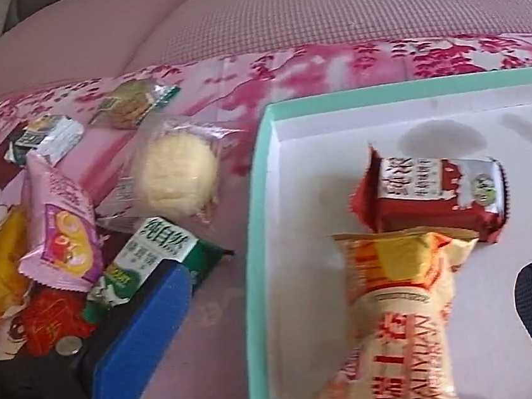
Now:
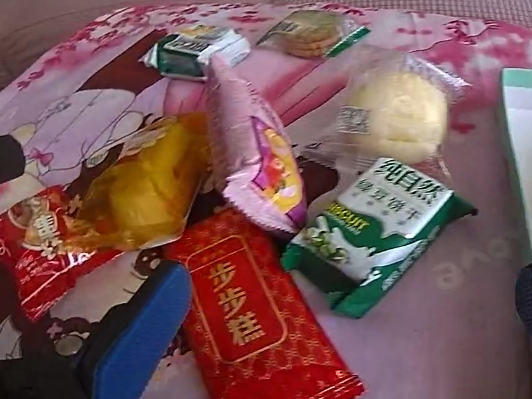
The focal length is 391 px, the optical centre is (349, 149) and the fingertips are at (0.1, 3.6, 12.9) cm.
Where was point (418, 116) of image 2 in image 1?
[175, 175]
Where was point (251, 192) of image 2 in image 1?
[45, 266]
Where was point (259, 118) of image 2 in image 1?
[53, 204]
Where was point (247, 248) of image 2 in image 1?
[68, 307]
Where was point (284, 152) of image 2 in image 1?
[75, 229]
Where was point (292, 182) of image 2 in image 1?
[80, 251]
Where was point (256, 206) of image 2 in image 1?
[52, 276]
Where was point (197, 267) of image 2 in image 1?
[39, 327]
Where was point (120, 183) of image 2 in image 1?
out of view
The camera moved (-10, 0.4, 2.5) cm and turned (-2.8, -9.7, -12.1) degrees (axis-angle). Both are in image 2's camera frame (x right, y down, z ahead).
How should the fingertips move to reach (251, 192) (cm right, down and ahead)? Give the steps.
In image 1: (45, 266)
Lens distortion: too large to triangulate
Depth ≈ 15.1 cm
Right of the camera = (x - centre x) · depth / focal length = (251 - 349) · 15.1 / 391 = -3.8 cm
Down from the camera = (y - centre y) · depth / focal length = (192 - 149) · 15.1 / 391 = 1.7 cm
Offset = (right, down, depth) - fingertips = (-3.8, 1.7, 15.1) - (0.1, 3.6, 12.9) = (-3.9, -1.9, 2.2) cm
Would the fingertips close on that exact spot? no
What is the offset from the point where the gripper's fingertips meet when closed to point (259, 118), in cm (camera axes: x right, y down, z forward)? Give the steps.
In image 1: (53, 204)
Lens distortion: too large to triangulate
Depth ≈ 18.1 cm
Right of the camera = (x - centre x) · depth / focal length = (259 - 349) · 18.1 / 391 = -4.2 cm
Down from the camera = (y - centre y) · depth / focal length = (118 - 149) · 18.1 / 391 = -1.4 cm
Offset = (right, down, depth) - fingertips = (-4.2, -1.4, 18.1) - (0.1, 3.6, 12.9) = (-4.3, -5.0, 5.2) cm
Would the fingertips close on that exact spot? no
